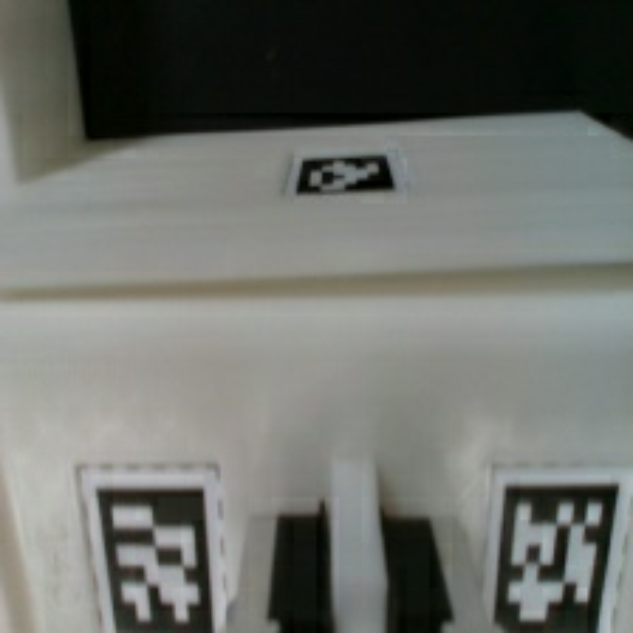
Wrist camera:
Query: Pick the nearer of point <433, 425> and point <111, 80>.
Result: point <433, 425>
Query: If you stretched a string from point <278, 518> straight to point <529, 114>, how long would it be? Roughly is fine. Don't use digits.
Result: four inches
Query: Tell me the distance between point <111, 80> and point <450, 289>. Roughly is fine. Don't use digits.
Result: four inches
